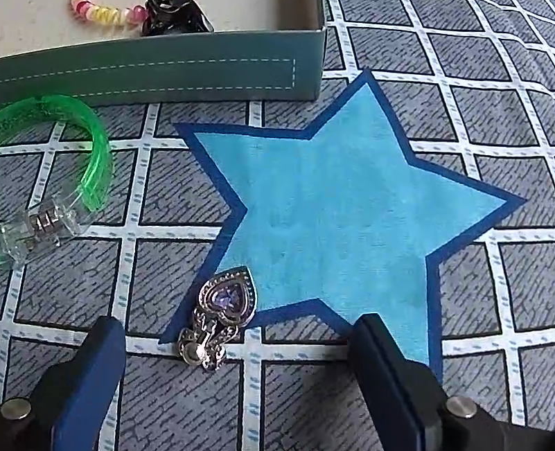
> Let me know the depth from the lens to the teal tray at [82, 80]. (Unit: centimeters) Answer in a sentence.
Measured from the camera, the teal tray at [82, 80] is 15.3 cm away.
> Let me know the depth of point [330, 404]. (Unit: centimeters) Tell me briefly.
Measured from the camera, point [330, 404] is 11.7 cm away.
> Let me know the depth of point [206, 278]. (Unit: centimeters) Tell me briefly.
Measured from the camera, point [206, 278] is 13.5 cm away.
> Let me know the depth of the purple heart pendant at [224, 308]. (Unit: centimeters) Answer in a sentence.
Measured from the camera, the purple heart pendant at [224, 308] is 12.6 cm away.
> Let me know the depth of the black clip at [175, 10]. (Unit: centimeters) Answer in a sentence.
Measured from the camera, the black clip at [175, 10] is 17.5 cm away.
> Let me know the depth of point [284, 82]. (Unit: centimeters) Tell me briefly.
Measured from the camera, point [284, 82] is 16.0 cm away.
